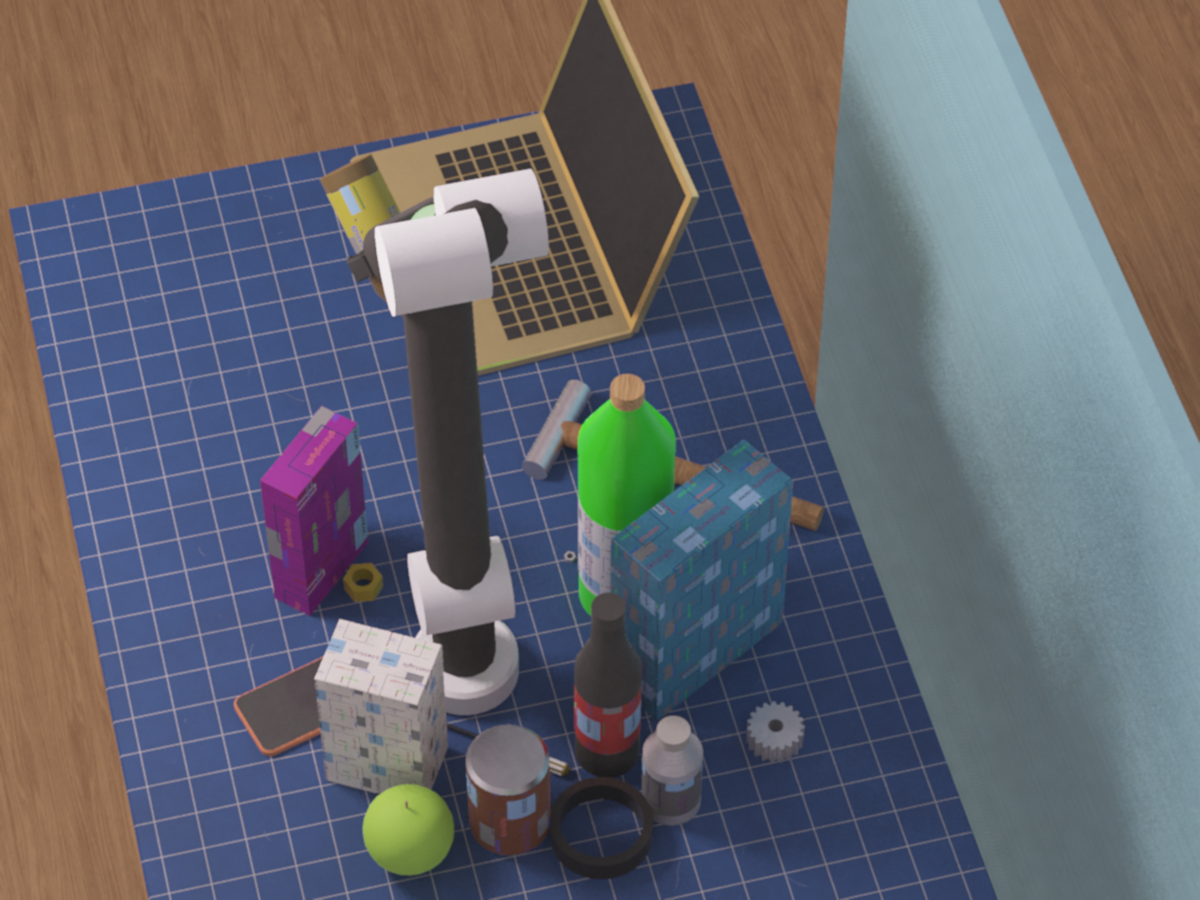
Depth ordering question: the box at x=704, y=574 in front of point x=216, y=94 relative to the camera? Answer: Yes.
Depth ordering question: the bottle at x=607, y=693 in front of the laptop at x=588, y=196 relative to the camera? Answer: Yes.
distance from the bottle at x=607, y=693 to the laptop at x=588, y=196? A rough figure will do. Answer: Approximately 0.7 meters.
